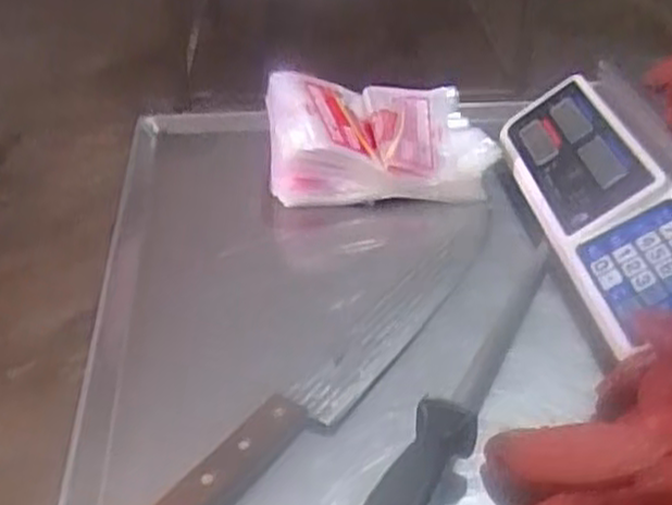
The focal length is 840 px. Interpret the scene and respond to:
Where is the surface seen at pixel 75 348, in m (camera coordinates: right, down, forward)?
(-0.559, 0.207, 1.822)

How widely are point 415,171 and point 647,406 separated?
320 millimetres

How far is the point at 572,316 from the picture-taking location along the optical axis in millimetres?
617

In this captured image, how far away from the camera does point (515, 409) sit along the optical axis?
53.6 cm

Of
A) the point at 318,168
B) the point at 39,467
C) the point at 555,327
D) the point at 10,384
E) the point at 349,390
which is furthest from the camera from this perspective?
the point at 10,384

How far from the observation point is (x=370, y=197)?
0.728 metres

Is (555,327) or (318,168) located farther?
(318,168)

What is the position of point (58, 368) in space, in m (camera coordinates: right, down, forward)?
(-0.580, 0.242, 1.771)

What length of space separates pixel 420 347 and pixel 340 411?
90mm

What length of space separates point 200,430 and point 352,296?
8.19 inches

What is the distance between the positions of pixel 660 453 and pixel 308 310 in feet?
0.963

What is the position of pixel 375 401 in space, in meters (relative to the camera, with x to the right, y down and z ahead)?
(0.026, 0.096, 0.538)

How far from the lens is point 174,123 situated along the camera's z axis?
2.804 ft

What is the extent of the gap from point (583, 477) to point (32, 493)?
1.349 metres

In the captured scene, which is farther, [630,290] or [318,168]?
[318,168]

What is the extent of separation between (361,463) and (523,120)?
1.382 ft

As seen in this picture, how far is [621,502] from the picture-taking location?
16.64 inches

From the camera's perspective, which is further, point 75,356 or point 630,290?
point 75,356

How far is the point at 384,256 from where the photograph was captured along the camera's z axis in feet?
2.304

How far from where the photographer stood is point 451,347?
0.590 m

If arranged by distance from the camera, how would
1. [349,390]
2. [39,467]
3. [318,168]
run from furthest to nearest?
[39,467]
[318,168]
[349,390]

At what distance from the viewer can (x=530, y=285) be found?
664 mm

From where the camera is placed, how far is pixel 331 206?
727 millimetres
